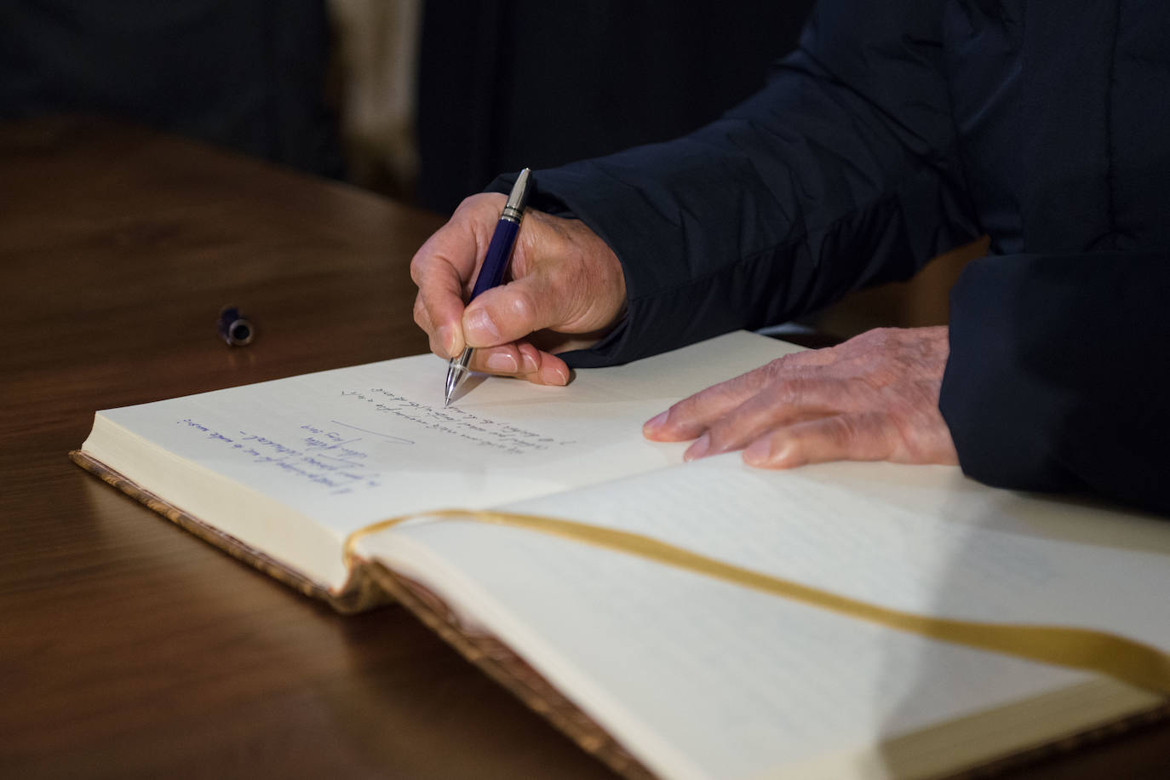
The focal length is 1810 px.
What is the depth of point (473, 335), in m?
0.832
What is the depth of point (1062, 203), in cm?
87.2
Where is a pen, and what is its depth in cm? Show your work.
Pixel: (493, 266)
Endpoints: (444, 404), (528, 169)
Span in pixels = sqrt((528 - 444)^2 + (404 - 169)^2) = 250 px
Real span: about 12.0 cm
Depth = focal length * real span / span in pixels = 1810 * 12.0 / 250 = 86.9 cm
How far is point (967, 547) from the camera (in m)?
0.652
